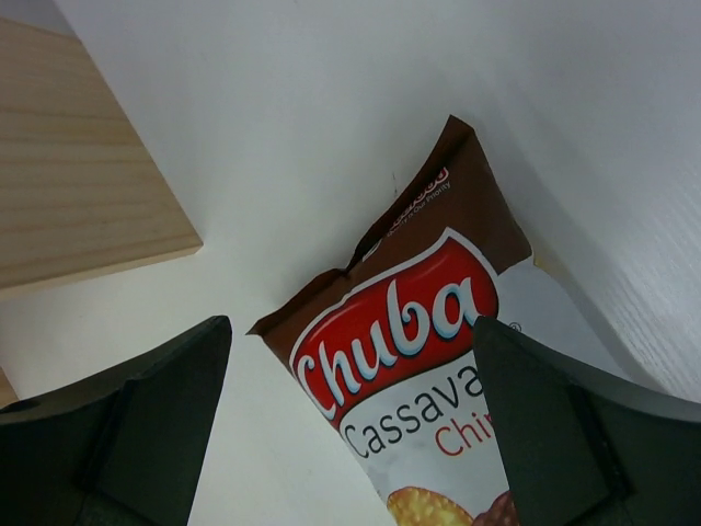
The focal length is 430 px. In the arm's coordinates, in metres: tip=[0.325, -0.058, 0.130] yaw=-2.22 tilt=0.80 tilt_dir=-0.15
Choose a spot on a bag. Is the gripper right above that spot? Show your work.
Bag: pixel (374, 339)
Spot straight below the gripper: (404, 289)
Error right in the picture: about -0.014 m
Error up in the picture: about -0.024 m
Picture right, in the arm's axes = (cos(yaw), sin(yaw)) = (cos(-2.22), sin(-2.22)) = (-0.605, -0.797)
Picture up, in the arm's axes = (-sin(yaw), cos(yaw)) = (0.797, -0.605)
Move = error right * picture right + error up * picture up = -0.014 * (-0.605, -0.797) + (-0.024) * (0.797, -0.605) = (-0.011, 0.026) m
New position = tip + move = (0.325, -0.058) + (-0.011, 0.026) = (0.314, -0.032) m
Length of the move = sqrt((-0.011)^2 + 0.026^2) = 0.028 m
Lined up (within 0.02 m)? 0.028 >= 0.02, so no
